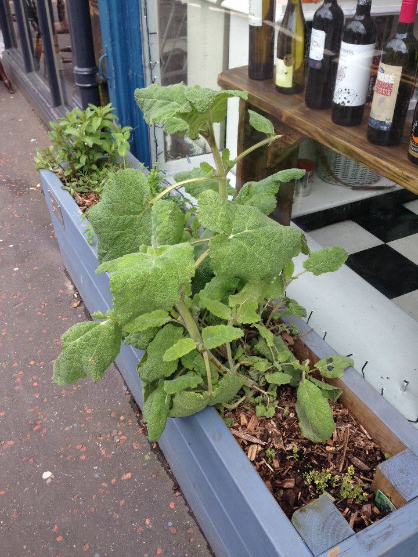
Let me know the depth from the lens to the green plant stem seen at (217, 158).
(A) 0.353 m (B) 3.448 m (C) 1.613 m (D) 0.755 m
(C)
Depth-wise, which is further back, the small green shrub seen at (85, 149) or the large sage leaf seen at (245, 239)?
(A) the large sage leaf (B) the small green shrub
(B)
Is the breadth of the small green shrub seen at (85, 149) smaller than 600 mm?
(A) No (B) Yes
(B)
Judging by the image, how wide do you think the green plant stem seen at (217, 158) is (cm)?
1.5 cm
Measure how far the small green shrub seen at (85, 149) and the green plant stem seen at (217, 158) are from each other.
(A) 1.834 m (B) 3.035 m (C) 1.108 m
(C)
